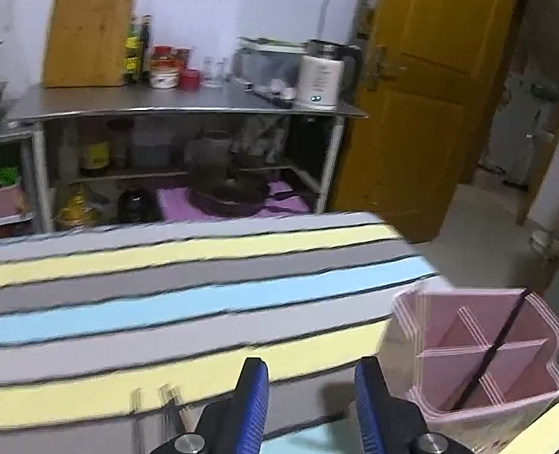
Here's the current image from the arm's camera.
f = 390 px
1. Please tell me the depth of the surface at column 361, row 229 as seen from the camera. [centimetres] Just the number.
64.7
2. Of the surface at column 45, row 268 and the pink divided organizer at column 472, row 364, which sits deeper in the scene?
surface at column 45, row 268
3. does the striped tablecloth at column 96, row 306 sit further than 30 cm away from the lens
yes
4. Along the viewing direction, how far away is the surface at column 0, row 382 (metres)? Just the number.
0.285
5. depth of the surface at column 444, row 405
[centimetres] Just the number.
27.2
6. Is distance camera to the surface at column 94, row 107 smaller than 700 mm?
no
